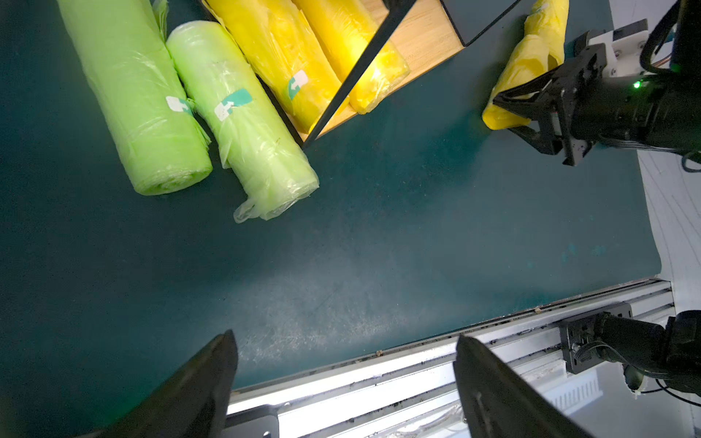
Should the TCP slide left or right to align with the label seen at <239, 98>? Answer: left
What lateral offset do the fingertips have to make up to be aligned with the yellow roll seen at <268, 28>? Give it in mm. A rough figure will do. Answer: left by 57
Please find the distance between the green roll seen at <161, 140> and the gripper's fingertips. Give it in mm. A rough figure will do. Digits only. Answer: 162
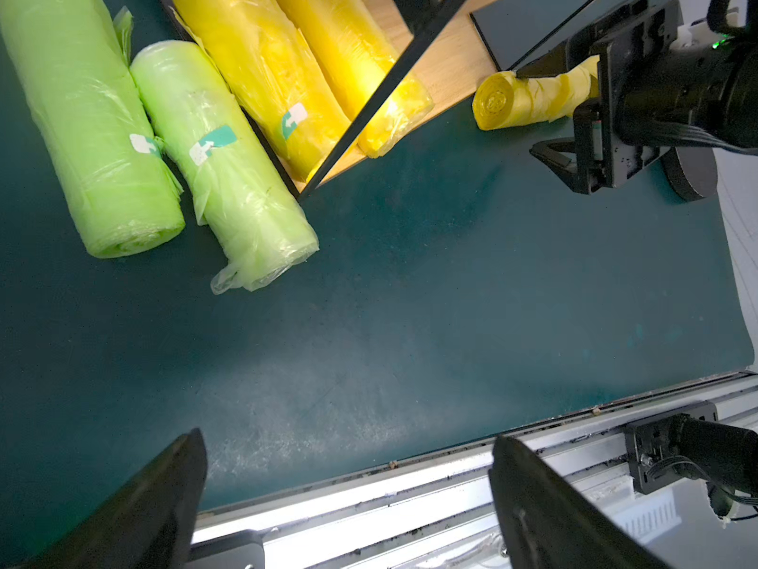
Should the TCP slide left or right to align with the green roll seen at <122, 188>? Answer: left
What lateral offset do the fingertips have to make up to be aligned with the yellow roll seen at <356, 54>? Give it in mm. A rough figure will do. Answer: right by 4
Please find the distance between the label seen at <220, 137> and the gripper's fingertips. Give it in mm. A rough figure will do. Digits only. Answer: 168
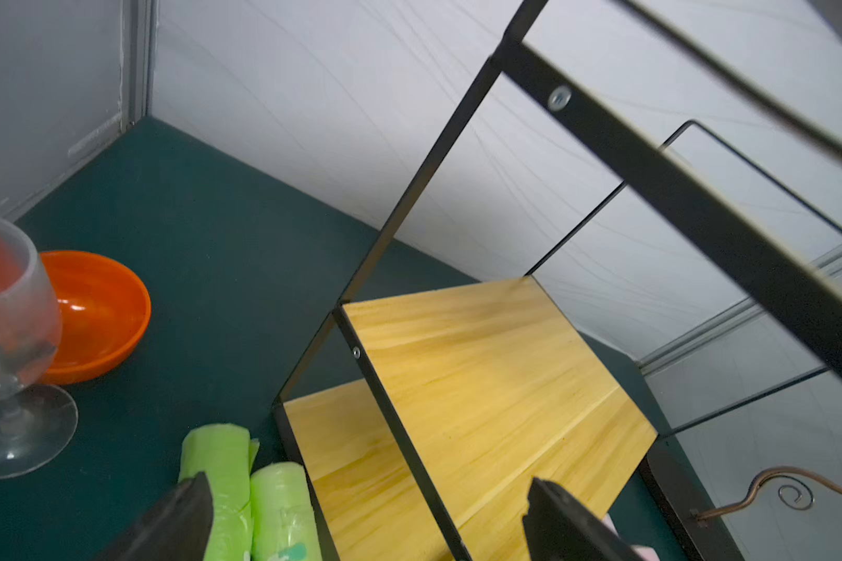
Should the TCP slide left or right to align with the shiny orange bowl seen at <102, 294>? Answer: left
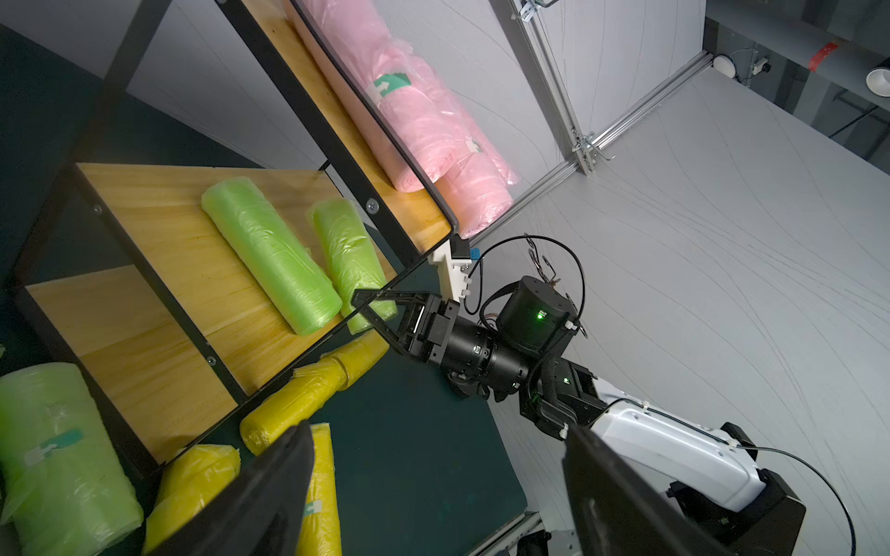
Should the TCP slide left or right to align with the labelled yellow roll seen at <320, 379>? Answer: left
